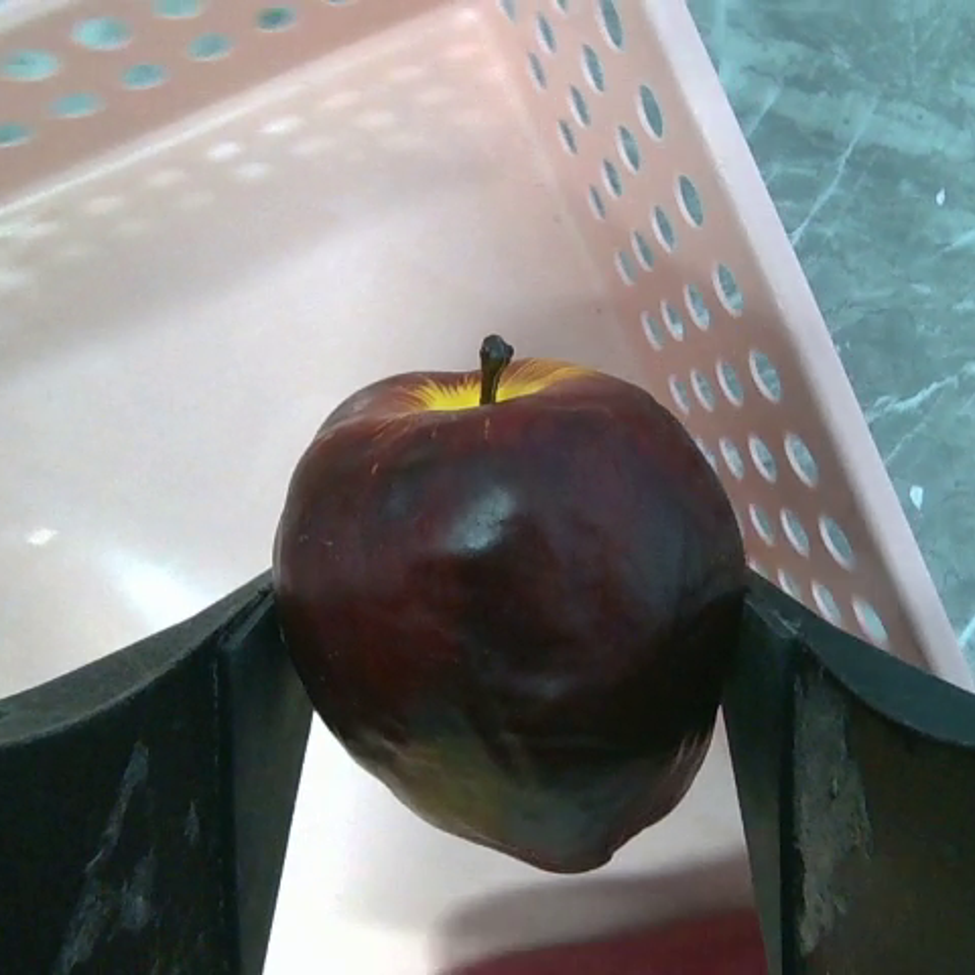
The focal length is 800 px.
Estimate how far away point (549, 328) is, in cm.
19.0
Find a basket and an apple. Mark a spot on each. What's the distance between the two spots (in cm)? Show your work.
Basket: pixel (185, 218), depth ≈ 18.1 cm
Apple: pixel (510, 569), depth ≈ 9.7 cm
Offset in the image plane ≈ 10.6 cm
Depth offset = 18.1 − 9.7 = 8.4 cm
Total distance = √(offset in the image plane² + depth offset²) = √(10.6² + 8.4²) = 13.5 cm
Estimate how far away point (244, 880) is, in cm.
10.5
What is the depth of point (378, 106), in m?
0.183
